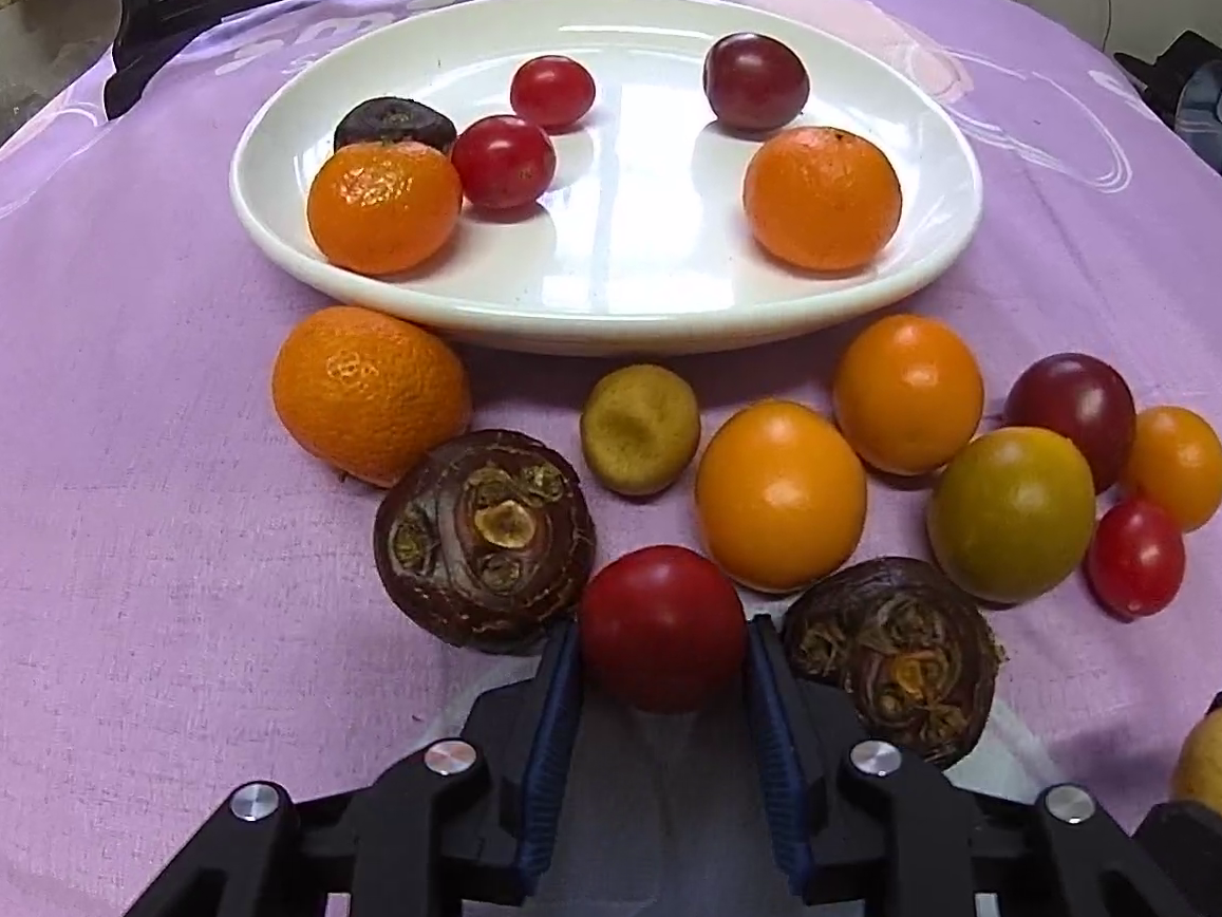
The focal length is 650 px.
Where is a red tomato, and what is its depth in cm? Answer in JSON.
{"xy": [663, 627], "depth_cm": 10.2}
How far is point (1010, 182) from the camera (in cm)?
23.6
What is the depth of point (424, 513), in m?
0.113
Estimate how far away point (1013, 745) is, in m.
0.119
